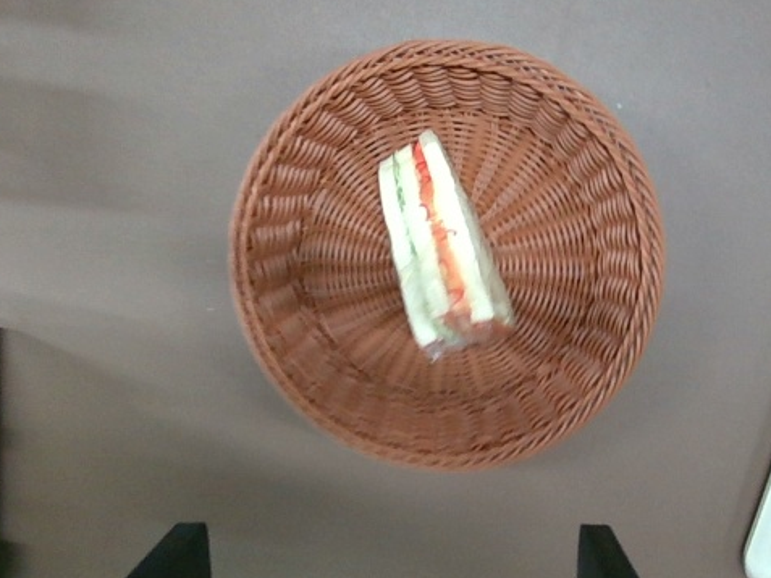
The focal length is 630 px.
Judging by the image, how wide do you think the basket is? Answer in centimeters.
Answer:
about 29.0 cm
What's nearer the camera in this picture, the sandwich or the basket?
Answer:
the sandwich
